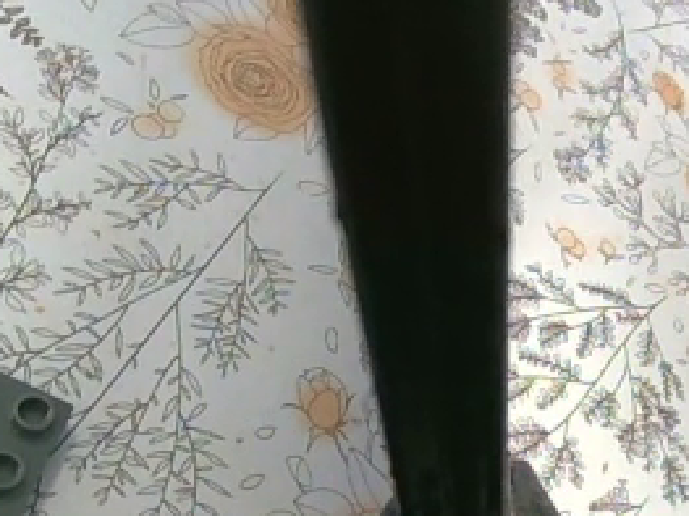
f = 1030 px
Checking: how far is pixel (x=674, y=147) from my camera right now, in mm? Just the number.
452
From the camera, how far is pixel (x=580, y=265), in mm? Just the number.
383
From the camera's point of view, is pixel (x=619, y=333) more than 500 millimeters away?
No.
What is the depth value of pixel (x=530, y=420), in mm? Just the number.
334
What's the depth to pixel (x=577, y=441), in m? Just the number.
0.338
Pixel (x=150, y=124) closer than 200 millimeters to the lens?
No.
